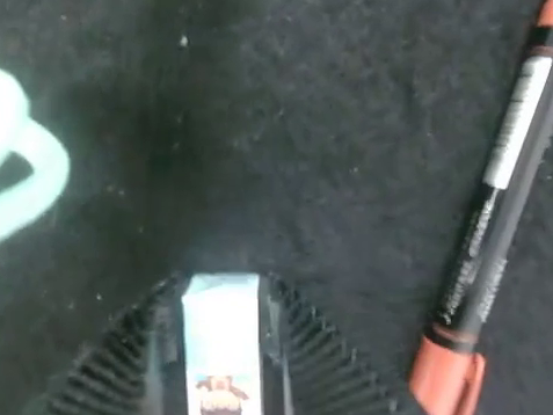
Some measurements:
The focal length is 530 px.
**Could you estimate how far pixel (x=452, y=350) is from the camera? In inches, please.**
5.0

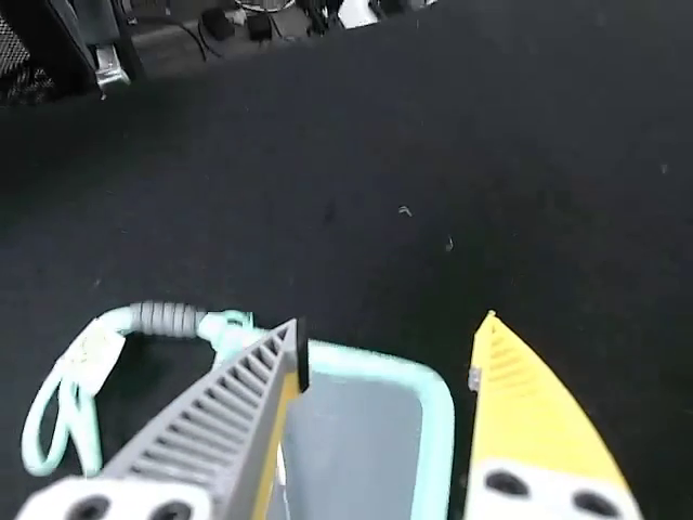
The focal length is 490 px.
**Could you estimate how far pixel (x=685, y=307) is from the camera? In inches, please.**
11.0

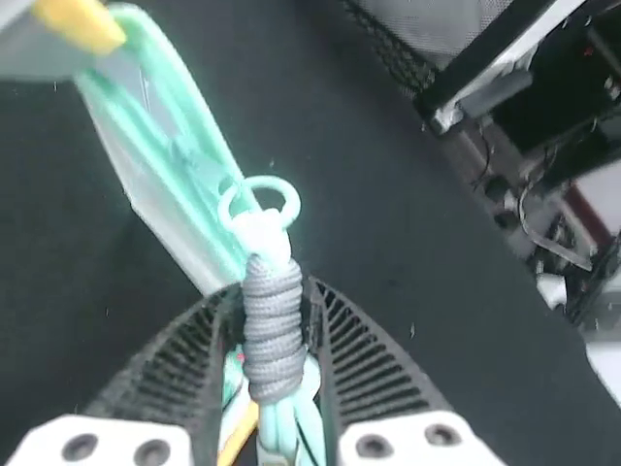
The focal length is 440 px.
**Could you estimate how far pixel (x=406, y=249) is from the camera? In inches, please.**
16.3

